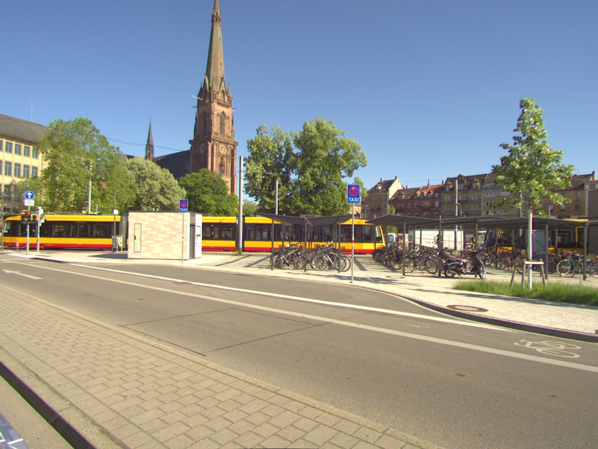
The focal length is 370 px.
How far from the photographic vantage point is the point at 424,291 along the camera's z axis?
11.2 meters

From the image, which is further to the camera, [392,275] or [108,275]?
[392,275]

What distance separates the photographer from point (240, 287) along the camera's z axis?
1138cm

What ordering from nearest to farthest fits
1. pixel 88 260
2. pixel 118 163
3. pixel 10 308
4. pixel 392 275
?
pixel 10 308
pixel 392 275
pixel 88 260
pixel 118 163

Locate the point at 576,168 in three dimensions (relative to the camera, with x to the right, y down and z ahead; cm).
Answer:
(774, -151, 1081)

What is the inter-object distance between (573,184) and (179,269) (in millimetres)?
14671

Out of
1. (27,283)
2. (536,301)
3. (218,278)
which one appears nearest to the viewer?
(536,301)

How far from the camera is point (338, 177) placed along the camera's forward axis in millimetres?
58518

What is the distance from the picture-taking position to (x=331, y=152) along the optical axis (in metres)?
62.6

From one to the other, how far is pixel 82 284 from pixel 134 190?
2330 inches

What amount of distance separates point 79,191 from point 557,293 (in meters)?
63.8

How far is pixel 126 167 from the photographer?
72670 millimetres

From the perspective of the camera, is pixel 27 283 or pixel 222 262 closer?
pixel 27 283

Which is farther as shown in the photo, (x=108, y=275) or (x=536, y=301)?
(x=108, y=275)

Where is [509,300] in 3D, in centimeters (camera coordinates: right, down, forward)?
(530, 186, 970)

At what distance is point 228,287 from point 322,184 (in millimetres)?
47259

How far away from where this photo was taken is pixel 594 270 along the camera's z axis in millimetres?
16951

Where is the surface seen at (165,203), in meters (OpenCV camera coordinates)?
(-25.79, -3.96, 70.65)

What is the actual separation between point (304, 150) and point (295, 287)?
52586mm

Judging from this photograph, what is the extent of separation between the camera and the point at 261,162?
63356 millimetres

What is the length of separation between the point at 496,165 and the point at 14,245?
40622 millimetres

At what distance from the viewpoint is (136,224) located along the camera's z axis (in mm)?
21944

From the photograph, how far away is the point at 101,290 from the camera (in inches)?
380
